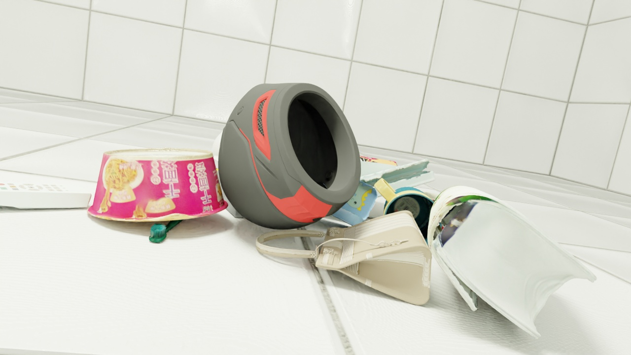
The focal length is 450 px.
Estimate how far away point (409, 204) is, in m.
0.657
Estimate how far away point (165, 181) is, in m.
0.563
